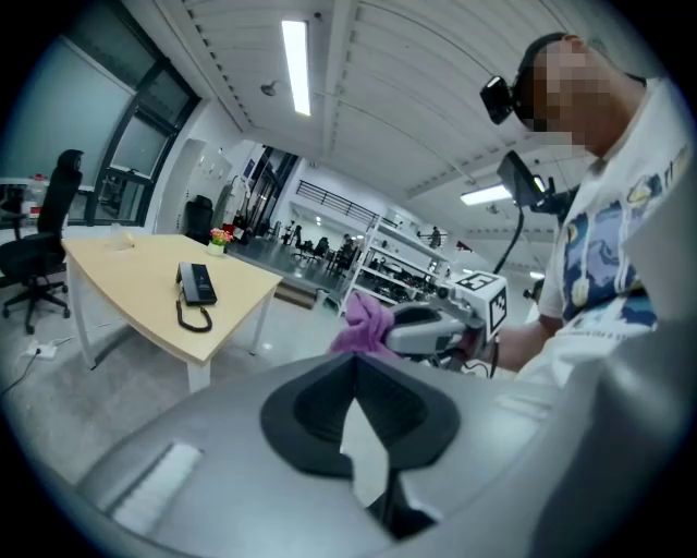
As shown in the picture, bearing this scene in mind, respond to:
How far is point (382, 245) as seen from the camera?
2937mm

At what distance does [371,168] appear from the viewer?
9.126 feet

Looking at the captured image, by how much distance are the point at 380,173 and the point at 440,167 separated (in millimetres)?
1223

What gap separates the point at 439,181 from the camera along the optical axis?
7.055 feet

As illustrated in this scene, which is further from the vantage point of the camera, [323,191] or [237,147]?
[323,191]

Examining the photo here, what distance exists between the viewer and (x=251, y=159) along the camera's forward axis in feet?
10.271

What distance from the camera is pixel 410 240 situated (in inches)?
111.45

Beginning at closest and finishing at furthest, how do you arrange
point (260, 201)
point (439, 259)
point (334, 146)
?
point (334, 146) < point (439, 259) < point (260, 201)

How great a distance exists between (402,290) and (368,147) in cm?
259.7

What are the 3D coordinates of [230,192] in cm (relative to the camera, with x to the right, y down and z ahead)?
(-244.2, -169.1, 270.6)

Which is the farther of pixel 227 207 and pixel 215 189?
pixel 227 207

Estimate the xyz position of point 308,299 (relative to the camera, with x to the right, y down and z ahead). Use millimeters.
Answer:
(-730, 421, 2821)

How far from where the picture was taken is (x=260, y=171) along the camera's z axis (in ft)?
13.820

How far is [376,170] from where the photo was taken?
2.800m

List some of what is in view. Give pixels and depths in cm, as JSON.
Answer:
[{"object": "phone", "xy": [196, 284], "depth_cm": 46.4}]

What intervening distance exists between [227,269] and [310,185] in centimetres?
475.0

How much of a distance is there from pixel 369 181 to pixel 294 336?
9.843ft

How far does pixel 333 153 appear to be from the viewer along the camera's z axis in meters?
2.703
